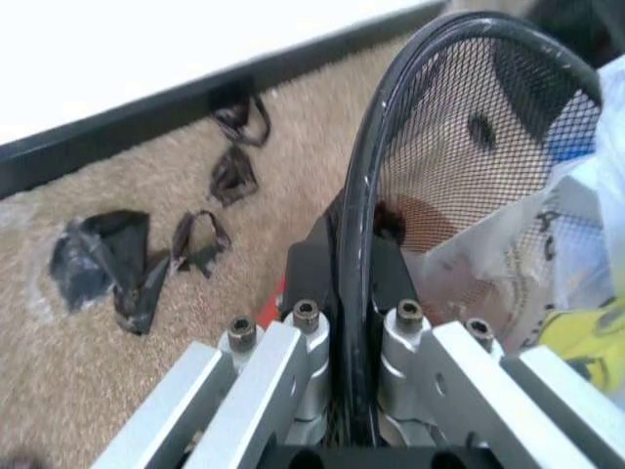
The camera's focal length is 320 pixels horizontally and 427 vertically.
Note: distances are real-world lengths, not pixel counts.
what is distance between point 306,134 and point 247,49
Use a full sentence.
The real-world distance between point 306,134 and point 247,49 is approximately 127 millimeters.
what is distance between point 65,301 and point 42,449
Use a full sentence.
The real-world distance between point 65,301 and point 42,449 is approximately 92 millimeters.
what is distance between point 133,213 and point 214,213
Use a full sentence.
The real-world distance between point 133,213 and point 214,213 is approximately 83 millimeters.
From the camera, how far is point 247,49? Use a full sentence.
From the viewpoint of this photo, point 247,49 is 344 millimeters away.
